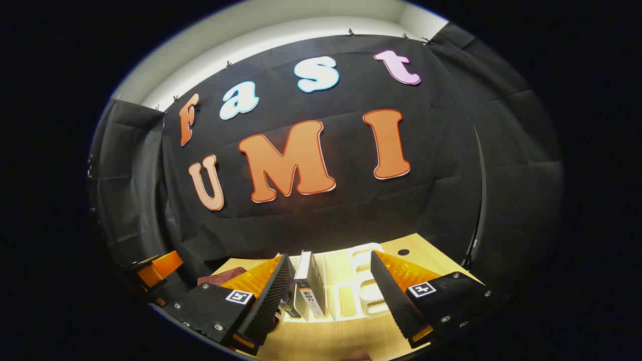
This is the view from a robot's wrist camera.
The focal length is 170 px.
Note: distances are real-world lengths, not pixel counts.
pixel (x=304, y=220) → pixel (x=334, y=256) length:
238 mm
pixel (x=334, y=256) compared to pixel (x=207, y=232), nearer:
pixel (x=334, y=256)
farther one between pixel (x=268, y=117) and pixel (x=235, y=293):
pixel (x=268, y=117)
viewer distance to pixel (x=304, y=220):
664 mm
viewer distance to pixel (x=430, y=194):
619 mm
